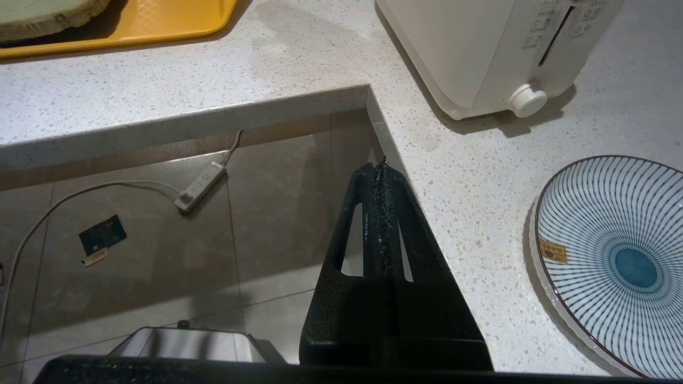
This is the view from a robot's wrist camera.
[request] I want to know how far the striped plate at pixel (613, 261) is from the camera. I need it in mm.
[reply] 274 millimeters
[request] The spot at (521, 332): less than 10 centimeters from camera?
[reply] No
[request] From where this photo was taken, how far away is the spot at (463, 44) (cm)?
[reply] 26.6 centimeters
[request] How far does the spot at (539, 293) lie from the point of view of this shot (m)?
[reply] 0.263 meters
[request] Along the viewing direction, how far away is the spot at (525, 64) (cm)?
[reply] 26.7 centimeters
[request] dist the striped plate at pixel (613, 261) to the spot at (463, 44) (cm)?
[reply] 21.1 centimeters
